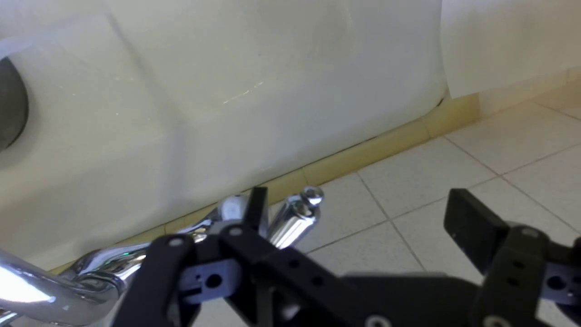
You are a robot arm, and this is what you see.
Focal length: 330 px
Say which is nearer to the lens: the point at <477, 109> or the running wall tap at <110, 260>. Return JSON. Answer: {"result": "running wall tap at <110, 260>"}
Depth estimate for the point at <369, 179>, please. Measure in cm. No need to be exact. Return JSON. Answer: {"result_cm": 37}
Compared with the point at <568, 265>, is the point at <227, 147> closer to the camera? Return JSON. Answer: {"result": false}
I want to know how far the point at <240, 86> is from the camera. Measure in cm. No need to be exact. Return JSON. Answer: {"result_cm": 49}
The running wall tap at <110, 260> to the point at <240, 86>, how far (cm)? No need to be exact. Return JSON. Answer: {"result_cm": 32}
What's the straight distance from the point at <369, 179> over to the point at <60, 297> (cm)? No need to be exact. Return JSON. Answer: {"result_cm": 29}
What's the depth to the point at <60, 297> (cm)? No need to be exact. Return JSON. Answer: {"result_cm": 18}
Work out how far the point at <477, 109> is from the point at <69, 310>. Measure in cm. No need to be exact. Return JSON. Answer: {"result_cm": 42}
